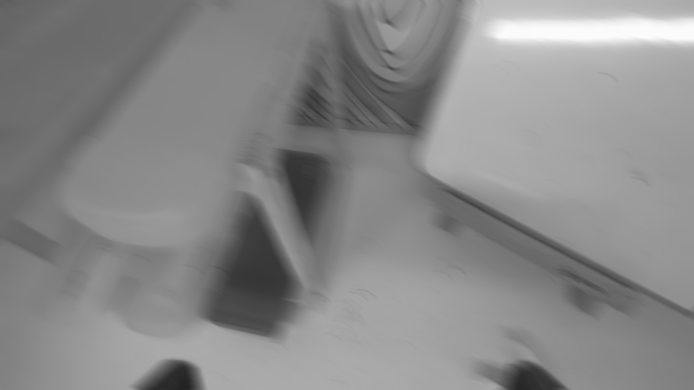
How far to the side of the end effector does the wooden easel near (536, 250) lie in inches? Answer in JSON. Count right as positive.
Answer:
{"right_in": 6.8}
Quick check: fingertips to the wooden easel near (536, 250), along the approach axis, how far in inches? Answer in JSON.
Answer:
{"result_in": 7.9}
